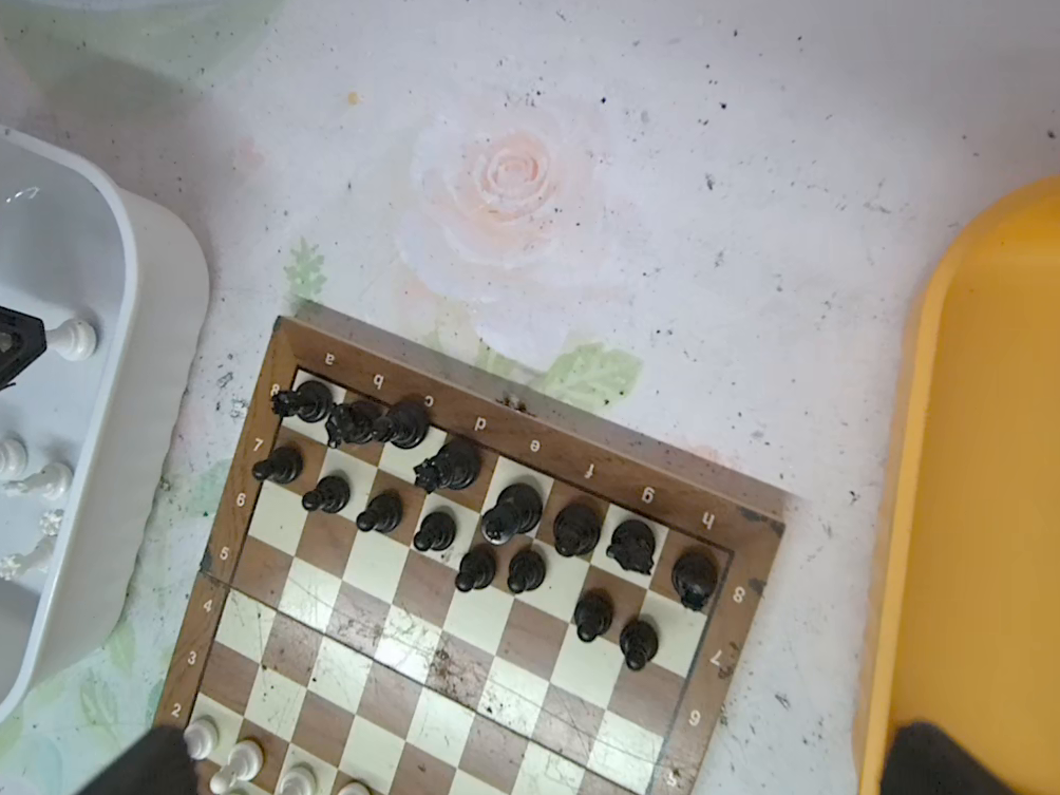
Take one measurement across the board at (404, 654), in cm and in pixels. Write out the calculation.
Actual span ≈ 24.0 cm
Edge pixels: (195, 578), (701, 762)
Apparent span = sqrt((701 - 195)^2 + (762 - 578)^2) = 538 px
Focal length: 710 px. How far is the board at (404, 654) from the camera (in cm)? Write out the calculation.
Distance from the camera = focal length * actual span / apparent span = 710 * 24.0 / 538 = 31.7 cm
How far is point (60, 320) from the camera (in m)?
0.370
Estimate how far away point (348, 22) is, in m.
0.340
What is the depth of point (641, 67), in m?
0.310
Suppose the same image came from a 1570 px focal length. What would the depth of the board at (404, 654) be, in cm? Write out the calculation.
Distance from the camera = focal length * actual span / apparent span = 1570 * 24.0 / 538 = 70.0 cm
